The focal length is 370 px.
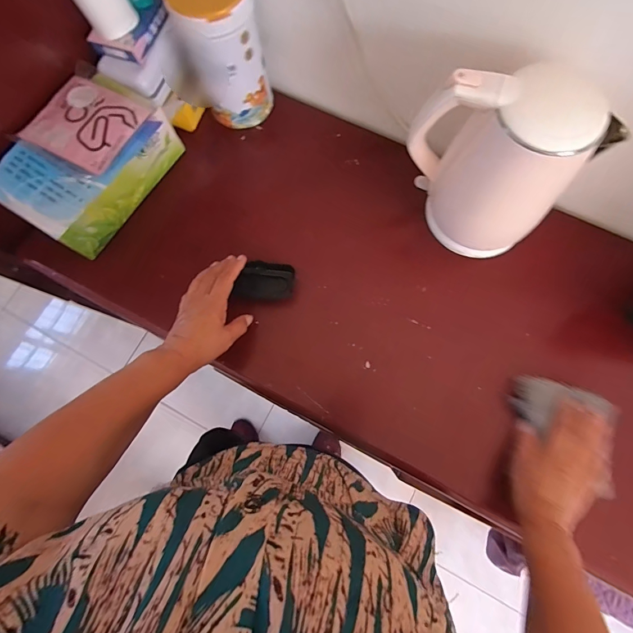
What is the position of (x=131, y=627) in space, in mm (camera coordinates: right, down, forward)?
(-92, 155, 193)

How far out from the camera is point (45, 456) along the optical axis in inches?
12.66

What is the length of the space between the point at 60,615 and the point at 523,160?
1.702 ft

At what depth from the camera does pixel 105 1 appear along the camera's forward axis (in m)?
0.469

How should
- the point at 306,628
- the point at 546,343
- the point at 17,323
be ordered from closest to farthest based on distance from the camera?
the point at 306,628 → the point at 546,343 → the point at 17,323

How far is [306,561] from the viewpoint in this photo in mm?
228

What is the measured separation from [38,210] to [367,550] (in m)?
0.536

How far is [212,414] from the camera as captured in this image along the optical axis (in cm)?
117.4

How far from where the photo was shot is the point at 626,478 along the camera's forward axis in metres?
0.516

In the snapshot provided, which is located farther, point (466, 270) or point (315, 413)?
point (466, 270)

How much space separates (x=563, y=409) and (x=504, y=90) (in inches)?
15.04

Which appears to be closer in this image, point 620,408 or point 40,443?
point 40,443

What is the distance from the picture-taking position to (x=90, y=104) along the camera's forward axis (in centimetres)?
49.3

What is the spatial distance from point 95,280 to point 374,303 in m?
0.538

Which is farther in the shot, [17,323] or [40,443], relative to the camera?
[17,323]

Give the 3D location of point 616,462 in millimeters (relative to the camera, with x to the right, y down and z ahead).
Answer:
(437, 211, 532)

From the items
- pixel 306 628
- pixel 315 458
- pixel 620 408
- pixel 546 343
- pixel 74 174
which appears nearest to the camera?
pixel 306 628

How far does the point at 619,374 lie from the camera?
22.17 inches

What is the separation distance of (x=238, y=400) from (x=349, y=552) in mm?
1014

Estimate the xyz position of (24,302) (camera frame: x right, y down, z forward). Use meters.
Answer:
(-1.034, -0.051, 1.335)

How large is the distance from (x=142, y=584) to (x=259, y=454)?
0.704ft

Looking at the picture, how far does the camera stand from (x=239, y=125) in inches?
23.77

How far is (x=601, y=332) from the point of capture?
1.908 feet
